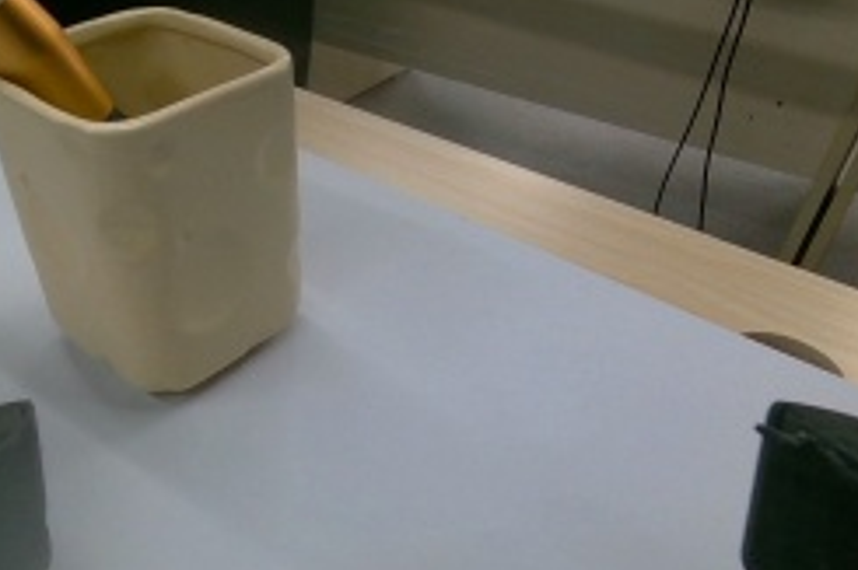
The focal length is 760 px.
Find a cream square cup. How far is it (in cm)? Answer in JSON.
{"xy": [155, 194], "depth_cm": 22.2}
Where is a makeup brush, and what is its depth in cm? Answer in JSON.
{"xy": [15, 22], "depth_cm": 22.3}
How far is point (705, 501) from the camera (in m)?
0.247
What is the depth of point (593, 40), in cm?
132.0
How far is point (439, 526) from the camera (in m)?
0.241
